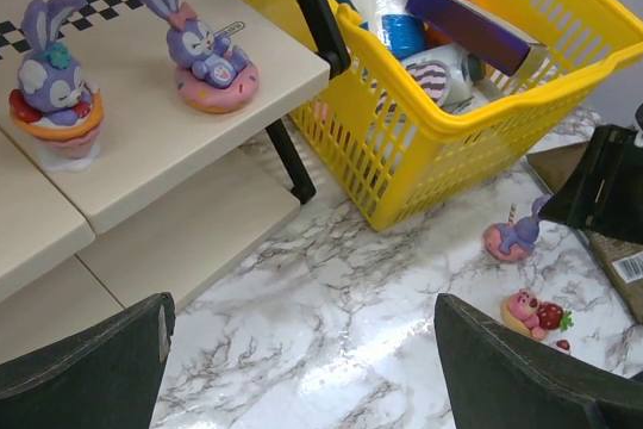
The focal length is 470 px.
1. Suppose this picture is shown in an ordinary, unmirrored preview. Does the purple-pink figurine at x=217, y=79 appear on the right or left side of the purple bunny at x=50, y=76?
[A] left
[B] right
[B]
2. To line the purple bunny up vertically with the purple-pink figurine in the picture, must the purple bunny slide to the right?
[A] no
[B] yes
[B]
